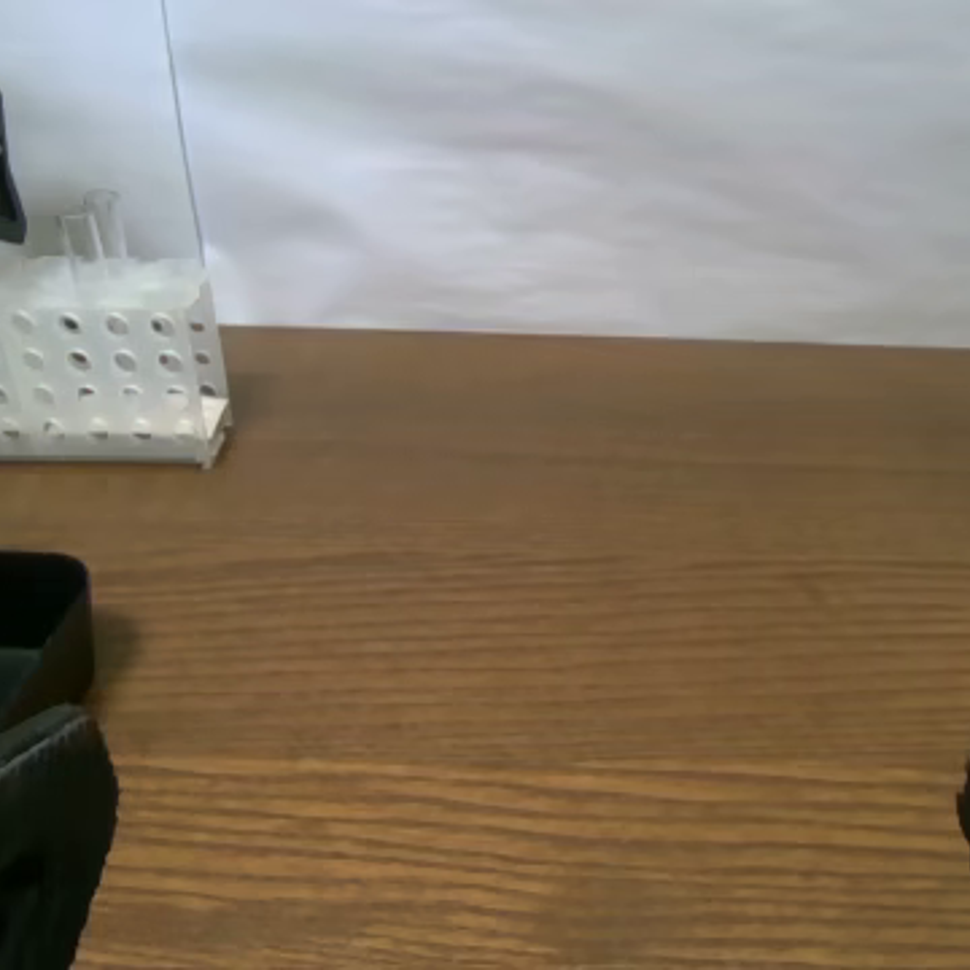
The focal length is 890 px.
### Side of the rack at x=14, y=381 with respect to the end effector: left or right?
left

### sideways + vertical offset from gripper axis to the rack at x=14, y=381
left 265 millimetres / down 84 millimetres

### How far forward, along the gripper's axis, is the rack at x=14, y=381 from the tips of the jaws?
approximately 332 millimetres

